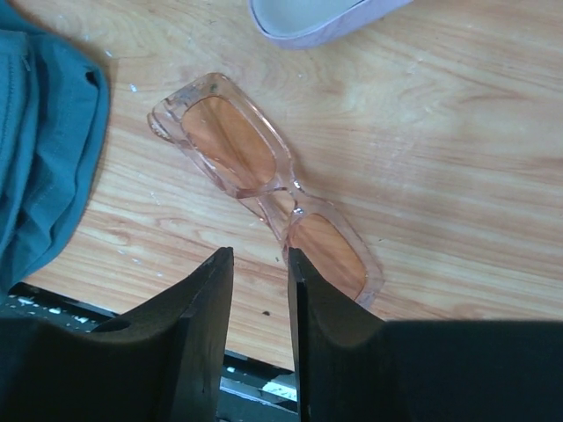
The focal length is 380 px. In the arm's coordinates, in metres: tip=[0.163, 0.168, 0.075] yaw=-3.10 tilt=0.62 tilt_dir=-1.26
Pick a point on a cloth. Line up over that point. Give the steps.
Cloth: at (7, 94)
Spot straight below the gripper: (285, 214)
Error right in the picture ≈ -0.137 m
Error up in the picture ≈ 0.063 m
Picture right, in the arm's axes = (cos(yaw), sin(yaw)) = (cos(-3.10), sin(-3.10)) = (-0.999, -0.042)
Picture up, in the arm's axes = (-sin(yaw), cos(yaw)) = (0.042, -0.999)
Move = error right · picture right + error up · picture up = -0.137 · (-0.999, -0.042) + 0.063 · (0.042, -0.999) = (0.140, -0.057) m
New position = tip + move = (0.163, 0.168) + (0.140, -0.057) = (0.303, 0.111) m
Length of the move = √(0.140² + (-0.057)²) = 0.151 m
Already lined up (within 0.02 m)? 0.151 ≥ 0.02, so no
